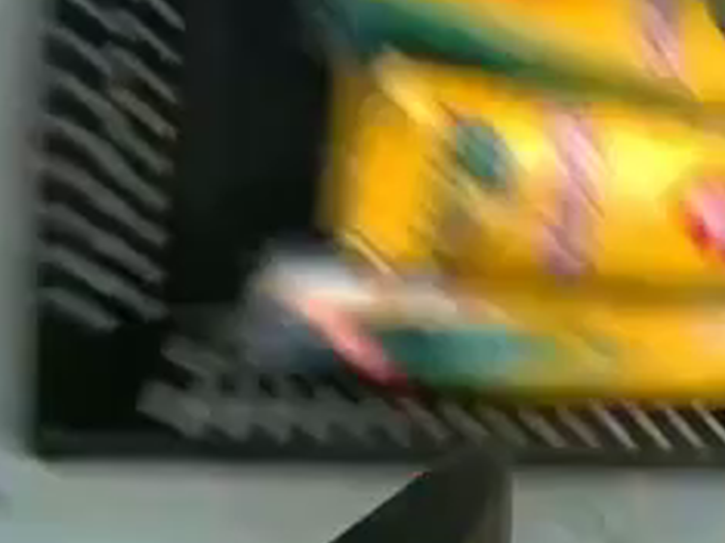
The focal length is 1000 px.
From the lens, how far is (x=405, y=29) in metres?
0.194

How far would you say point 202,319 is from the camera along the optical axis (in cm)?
21.3

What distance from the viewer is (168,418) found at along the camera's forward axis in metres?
0.211

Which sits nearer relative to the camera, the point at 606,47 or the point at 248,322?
the point at 606,47

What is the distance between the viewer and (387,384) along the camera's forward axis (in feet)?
0.669

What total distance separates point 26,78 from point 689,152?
126 mm

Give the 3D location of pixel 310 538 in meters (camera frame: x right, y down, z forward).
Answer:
(-0.010, 0.057, 0.219)

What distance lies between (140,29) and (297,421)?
8.3 centimetres

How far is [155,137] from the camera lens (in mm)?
211

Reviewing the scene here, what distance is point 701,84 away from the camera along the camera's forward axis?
0.610 ft

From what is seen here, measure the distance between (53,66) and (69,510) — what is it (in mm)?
88

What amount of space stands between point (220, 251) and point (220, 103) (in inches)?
1.17

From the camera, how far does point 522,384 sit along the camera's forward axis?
0.197m

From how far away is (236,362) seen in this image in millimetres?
212

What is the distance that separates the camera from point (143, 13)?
0.208 metres

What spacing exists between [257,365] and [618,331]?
73mm

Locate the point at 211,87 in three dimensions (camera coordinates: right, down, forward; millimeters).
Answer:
(-29, -37, 211)

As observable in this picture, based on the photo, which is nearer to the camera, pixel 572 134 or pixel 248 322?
pixel 572 134

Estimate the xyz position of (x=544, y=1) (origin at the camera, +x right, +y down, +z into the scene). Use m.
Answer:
(0.035, -0.052, 0.190)

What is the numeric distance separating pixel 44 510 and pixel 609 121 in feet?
0.450
